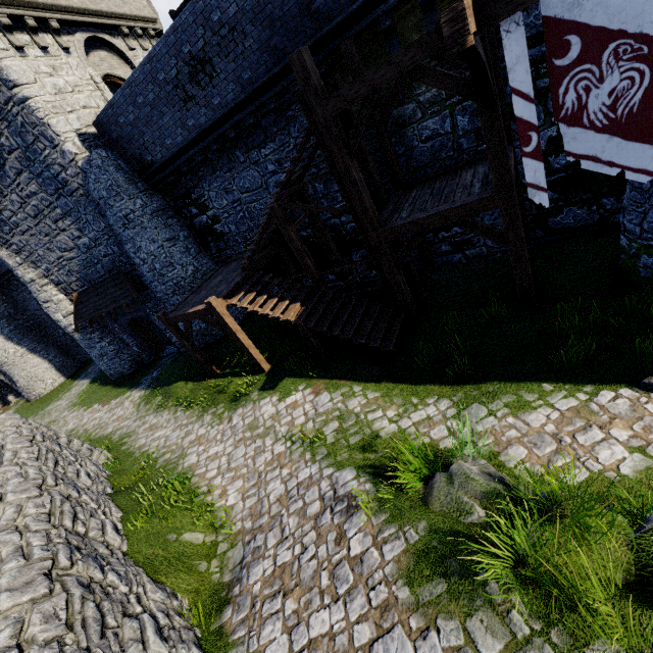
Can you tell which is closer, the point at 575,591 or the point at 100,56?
the point at 575,591

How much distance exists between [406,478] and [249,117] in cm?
1164

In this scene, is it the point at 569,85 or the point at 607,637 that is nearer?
the point at 607,637

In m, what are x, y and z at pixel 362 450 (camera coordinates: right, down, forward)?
(0.77, 2.64, 6.96)

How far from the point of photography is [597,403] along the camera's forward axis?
17.7ft

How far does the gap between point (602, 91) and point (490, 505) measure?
18.4 feet

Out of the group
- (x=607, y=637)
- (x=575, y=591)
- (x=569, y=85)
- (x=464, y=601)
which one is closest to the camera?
(x=607, y=637)

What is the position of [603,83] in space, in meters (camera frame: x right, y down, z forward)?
(3.55, -3.12, 4.18)

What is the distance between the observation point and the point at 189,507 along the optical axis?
7516 mm

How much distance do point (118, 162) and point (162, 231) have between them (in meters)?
3.10

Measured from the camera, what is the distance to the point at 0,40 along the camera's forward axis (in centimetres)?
1122

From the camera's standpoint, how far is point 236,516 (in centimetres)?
729

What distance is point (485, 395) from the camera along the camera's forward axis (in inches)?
261

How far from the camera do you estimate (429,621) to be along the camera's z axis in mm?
3609

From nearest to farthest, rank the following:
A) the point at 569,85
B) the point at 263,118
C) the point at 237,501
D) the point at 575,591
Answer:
1. the point at 575,591
2. the point at 569,85
3. the point at 237,501
4. the point at 263,118

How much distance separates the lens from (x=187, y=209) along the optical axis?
15211 mm

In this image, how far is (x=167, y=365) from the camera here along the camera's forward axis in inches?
693

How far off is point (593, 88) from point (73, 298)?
71.8ft

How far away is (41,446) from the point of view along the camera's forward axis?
28.0 ft

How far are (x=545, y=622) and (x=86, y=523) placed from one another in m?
7.29

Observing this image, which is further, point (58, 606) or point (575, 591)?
point (58, 606)

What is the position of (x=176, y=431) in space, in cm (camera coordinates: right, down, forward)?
(-541, 376, 1173)

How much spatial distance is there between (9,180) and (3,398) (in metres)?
25.3
